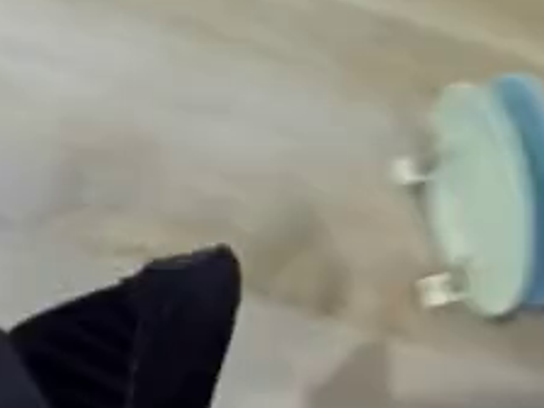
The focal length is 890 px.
Work out how far point column 382, row 302 is from the camera's viewpoint.
It's roughly 18.8 in from the lens.

Work out how far point column 18, row 15 is from the camera's viewpoint.
It's roughly 20.8 in from the lens.

Work out how far point column 120, row 88 is from the camera's viewpoint.
It's roughly 20.3 in from the lens.

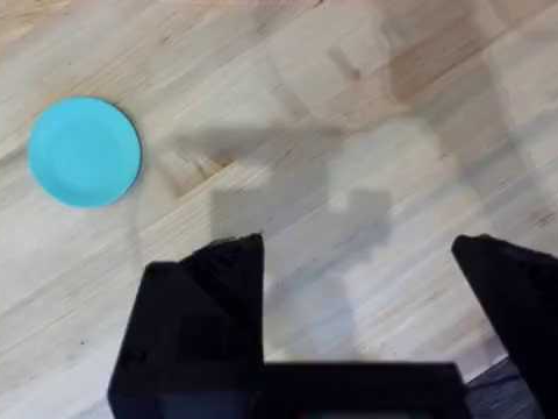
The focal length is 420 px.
Work out how far point column 529, row 213 is from the camera's viewpoint.
It's roughly 19.2 in from the lens.

Work out how far point column 159, row 36 is from the camera's viewpoint.
It's roughly 17.4 in from the lens.

Work out how far point column 287, row 61 is from the camera's viewpoint.
It's roughly 17.9 in from the lens.

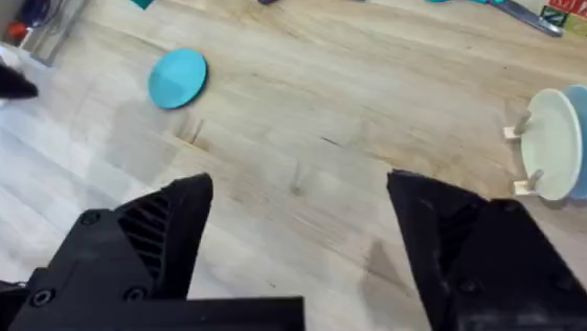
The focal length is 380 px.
Work out how far point column 377, row 323 is from the camera's viewpoint.
It's roughly 18.1 in from the lens.

Work out how far point column 347, row 138 is from the camera's viewpoint.
It's roughly 21.0 in from the lens.

Work out how far point column 568, row 312 is from the camera's viewpoint.
It's roughly 3.9 in from the lens.

